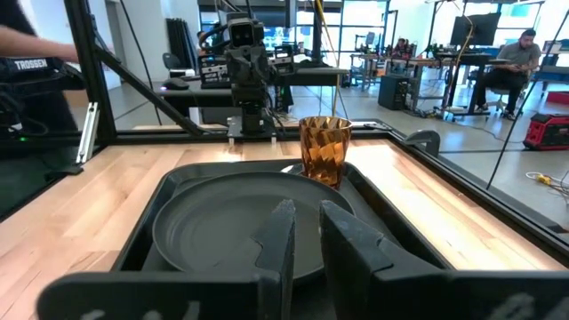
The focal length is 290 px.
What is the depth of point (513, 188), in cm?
254.5
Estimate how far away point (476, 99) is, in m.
4.67
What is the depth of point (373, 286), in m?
0.06
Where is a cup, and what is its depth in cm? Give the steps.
Pixel: (324, 130)
Edge pixels: (300, 145), (345, 154)
Span in the image = √((345 - 300)² + (154 - 145)²) = 46 px
Real span ≈ 7.9 cm
Depth = focal length × real span / span in the image = 290 × 7.9 / 46 = 49.8 cm
